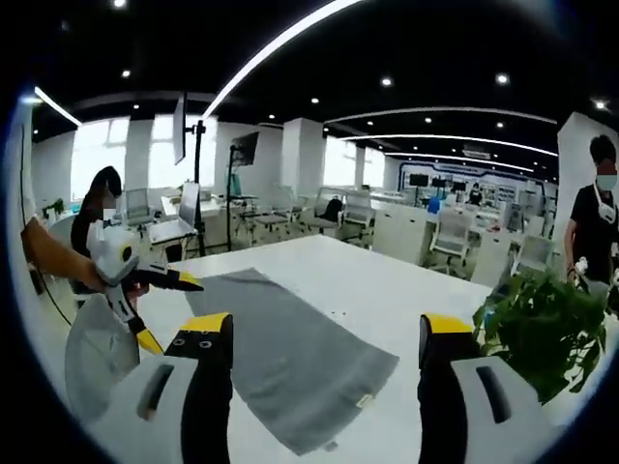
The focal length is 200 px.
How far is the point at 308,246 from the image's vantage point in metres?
1.21

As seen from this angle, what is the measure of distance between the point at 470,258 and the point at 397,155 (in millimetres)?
4480

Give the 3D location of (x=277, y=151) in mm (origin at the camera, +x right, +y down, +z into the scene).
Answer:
(-1185, -2036, 5264)

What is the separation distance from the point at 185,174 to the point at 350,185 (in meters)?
4.77

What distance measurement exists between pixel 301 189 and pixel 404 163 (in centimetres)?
365.8

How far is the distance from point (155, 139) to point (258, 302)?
4.99 metres

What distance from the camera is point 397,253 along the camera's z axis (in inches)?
109.26

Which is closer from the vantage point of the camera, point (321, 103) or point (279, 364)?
point (279, 364)

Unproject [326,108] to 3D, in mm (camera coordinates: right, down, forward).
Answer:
(133, -2637, 4088)

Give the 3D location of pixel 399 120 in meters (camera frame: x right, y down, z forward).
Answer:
(1.926, -2.559, 4.242)

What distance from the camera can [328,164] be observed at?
227.27 inches

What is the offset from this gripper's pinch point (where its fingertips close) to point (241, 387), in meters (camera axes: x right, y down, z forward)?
(-0.178, 0.284, 0.178)

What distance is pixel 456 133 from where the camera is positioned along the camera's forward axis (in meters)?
3.91

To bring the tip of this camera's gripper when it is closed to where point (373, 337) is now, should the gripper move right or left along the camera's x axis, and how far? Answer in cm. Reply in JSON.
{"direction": "right", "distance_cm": 13.7}

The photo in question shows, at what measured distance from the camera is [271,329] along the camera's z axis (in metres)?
0.51

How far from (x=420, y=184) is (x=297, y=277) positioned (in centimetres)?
545.8

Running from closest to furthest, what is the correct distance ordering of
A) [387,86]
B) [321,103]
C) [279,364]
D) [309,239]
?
1. [279,364]
2. [309,239]
3. [387,86]
4. [321,103]

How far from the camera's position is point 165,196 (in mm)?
3752

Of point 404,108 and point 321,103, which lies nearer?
point 404,108

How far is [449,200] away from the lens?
110.88 inches

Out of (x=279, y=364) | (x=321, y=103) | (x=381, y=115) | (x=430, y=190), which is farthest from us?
(x=430, y=190)

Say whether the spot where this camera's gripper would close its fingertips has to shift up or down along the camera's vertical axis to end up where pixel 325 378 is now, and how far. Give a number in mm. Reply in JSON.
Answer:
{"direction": "down", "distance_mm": 281}

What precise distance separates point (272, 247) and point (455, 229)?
2195 millimetres

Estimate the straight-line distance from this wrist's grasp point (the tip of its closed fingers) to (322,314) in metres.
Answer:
0.52

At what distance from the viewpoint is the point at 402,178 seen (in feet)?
20.01

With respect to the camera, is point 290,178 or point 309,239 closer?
point 309,239

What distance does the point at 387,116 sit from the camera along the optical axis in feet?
13.69
